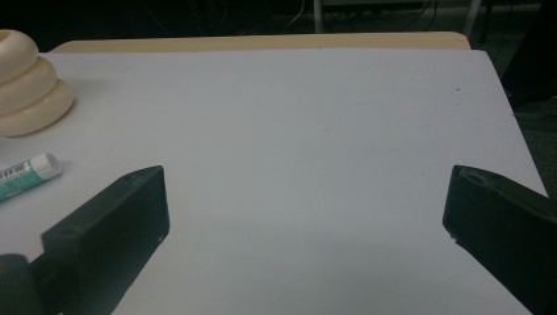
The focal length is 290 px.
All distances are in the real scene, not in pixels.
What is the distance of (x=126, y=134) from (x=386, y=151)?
0.282 meters

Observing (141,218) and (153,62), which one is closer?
(141,218)

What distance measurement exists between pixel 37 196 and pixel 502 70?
1729 millimetres

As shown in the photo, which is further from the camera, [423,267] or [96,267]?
[423,267]

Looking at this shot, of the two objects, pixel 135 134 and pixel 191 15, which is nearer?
pixel 135 134

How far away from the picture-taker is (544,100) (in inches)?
42.24

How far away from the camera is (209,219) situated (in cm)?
23.1

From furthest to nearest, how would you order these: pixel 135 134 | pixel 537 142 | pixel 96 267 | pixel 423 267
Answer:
pixel 537 142 → pixel 135 134 → pixel 423 267 → pixel 96 267

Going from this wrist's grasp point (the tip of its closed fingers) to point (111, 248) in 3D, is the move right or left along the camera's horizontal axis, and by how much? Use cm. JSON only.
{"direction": "left", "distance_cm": 4.6}

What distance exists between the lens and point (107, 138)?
329mm

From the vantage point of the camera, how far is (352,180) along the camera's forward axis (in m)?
0.238

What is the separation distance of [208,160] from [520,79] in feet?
4.200

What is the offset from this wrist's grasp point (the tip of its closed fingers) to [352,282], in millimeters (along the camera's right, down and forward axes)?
(39, 74, 70)

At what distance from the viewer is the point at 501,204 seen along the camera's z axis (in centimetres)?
6.8

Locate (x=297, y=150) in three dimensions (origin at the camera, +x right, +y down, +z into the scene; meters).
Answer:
(0.019, -0.006, 0.271)

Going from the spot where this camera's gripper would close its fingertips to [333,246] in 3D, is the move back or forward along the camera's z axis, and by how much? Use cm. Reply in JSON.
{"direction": "forward", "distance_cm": 8.9}

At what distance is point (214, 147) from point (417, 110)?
8.15 inches

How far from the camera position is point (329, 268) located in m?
0.191

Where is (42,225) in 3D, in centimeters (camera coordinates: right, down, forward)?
(-21.0, 6.1, 25.3)

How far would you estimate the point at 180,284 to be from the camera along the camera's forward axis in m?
0.198

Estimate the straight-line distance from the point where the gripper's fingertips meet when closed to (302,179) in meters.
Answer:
0.135

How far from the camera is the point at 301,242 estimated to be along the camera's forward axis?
20.7cm

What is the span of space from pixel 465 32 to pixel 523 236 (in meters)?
1.758

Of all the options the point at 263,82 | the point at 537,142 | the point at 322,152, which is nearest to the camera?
the point at 322,152

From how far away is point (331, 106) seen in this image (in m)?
0.309

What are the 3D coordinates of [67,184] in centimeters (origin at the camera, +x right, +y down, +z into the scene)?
(-21.2, 2.8, 28.5)

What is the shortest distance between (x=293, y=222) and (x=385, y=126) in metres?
0.135
